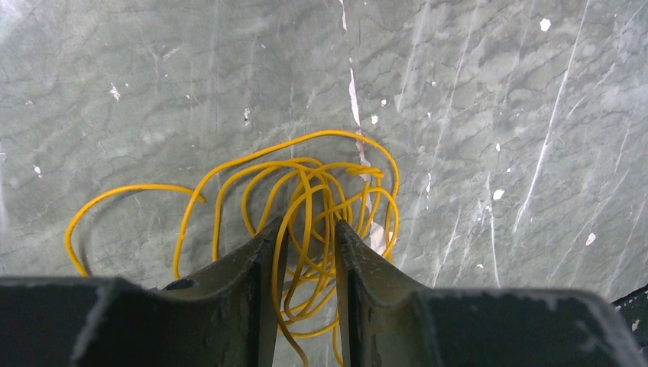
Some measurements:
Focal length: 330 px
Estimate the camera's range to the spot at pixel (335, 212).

156 mm

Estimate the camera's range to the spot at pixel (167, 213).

134 mm

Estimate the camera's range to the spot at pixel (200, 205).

137 mm

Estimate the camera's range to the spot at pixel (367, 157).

159 mm

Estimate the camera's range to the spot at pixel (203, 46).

123 mm

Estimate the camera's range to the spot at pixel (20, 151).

112 mm

